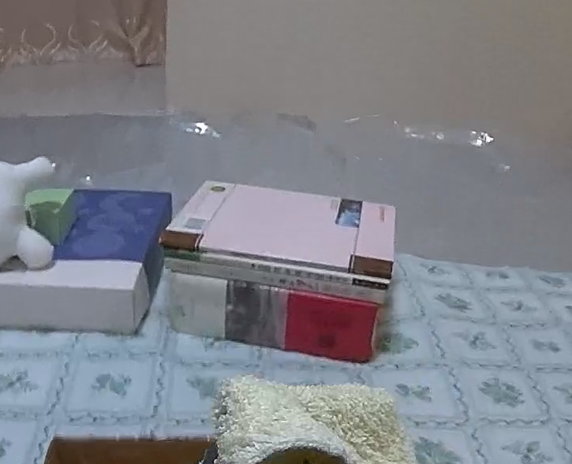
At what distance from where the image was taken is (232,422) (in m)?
0.111

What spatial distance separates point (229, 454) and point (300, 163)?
101.6cm

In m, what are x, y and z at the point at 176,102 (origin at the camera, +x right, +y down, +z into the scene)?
(-0.259, -0.317, 1.390)

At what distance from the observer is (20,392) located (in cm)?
50.5

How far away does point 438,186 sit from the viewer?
1.076 metres

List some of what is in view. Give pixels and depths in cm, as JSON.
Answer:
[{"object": "flat white box", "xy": [8, 288], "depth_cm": 57.3}]

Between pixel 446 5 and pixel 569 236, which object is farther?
pixel 446 5

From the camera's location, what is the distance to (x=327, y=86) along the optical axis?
4.559 ft

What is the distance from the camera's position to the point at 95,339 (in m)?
0.583

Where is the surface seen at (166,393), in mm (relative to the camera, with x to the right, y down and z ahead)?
(-110, 148, 523)

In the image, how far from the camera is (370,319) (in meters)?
0.575

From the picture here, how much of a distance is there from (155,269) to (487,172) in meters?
0.782

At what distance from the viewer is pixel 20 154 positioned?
107.9cm

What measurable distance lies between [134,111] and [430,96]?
28.46 inches

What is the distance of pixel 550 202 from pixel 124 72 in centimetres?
138.4

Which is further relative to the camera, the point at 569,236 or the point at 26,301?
the point at 569,236

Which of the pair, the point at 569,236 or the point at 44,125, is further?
the point at 44,125

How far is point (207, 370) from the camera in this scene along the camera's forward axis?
559 mm
